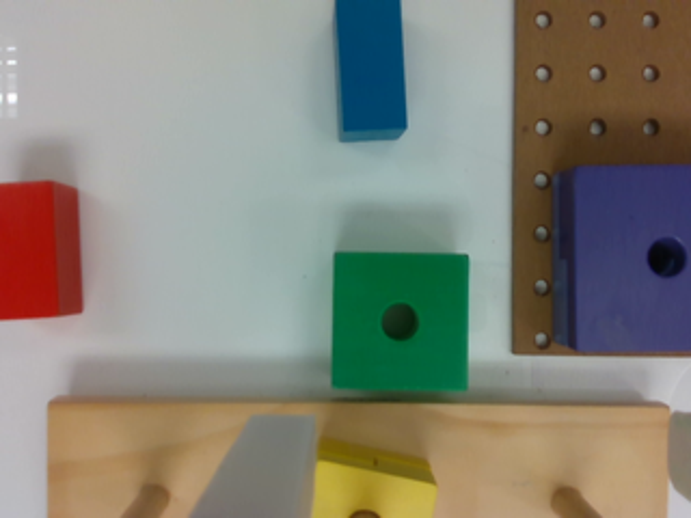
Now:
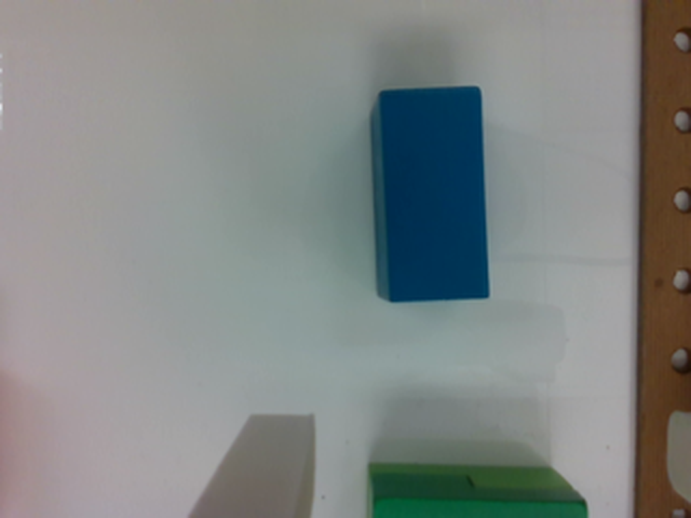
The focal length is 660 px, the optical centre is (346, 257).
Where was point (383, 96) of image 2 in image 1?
[338, 3]
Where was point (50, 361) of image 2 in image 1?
[120, 188]
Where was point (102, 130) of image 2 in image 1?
[152, 32]
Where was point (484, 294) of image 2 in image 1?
[404, 126]
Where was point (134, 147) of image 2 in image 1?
[173, 43]
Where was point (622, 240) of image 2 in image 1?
[502, 102]
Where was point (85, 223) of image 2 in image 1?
[141, 95]
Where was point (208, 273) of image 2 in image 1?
[224, 128]
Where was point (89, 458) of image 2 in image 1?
[148, 252]
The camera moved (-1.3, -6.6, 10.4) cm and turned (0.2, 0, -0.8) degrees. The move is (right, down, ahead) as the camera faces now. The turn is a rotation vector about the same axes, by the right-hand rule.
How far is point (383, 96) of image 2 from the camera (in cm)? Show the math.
Same point in image 1: (338, 3)
Lens distortion: small
Corrected for the turn = (338, 3) rotated by (-0.2, 0, 0.8) degrees = (342, 6)
Disparity in y = 6 - 96 = -90 px
Pixels from centre = 6 - 257 = -251 px
Depth = (focal length · move down - pixels from centre · move ahead) / disparity = (660 · (-6.6) - (-251) · 10.4) / (-90) = (-4356 - (-2610.4)) / (-90) = -1745.6 / (-90) = 19.4 cm
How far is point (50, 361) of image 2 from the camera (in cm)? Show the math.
Same point in image 1: (120, 188)
Lens distortion: small
Corrected for the turn = (120, 188) rotated by (-0.2, 0, 0.8) degrees = (121, 187)
Disparity in y = 187 - 361 = -174 px
Pixels from centre = 187 - 257 = -70 px
Depth = (focal length · move down - pixels from centre · move ahead) / disparity = (660 · (-6.6) - (-70) · 10.4) / (-174) = (-4356 - (-728)) / (-174) = -3628 / (-174) = 20.9 cm
